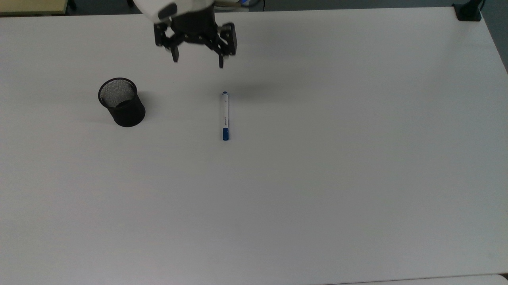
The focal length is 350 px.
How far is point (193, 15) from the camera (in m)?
0.56
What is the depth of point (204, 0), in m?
0.54
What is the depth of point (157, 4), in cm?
50.8
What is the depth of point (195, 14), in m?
0.56
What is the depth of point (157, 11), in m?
0.52
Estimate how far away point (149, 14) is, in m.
0.51
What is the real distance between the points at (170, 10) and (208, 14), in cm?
7.6
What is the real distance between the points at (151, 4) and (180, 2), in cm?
4.1
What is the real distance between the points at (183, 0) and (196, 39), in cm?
12.6
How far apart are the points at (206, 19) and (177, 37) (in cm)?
8.2
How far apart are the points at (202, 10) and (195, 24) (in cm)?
2.8
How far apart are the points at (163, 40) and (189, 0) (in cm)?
15.8
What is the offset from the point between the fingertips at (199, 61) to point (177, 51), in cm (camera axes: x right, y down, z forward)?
-4.1, -1.7, -0.9
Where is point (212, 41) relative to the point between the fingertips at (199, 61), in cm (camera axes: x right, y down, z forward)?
3.4, -2.5, -5.4
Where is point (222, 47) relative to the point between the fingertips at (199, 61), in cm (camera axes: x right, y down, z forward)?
5.1, -1.6, -4.4
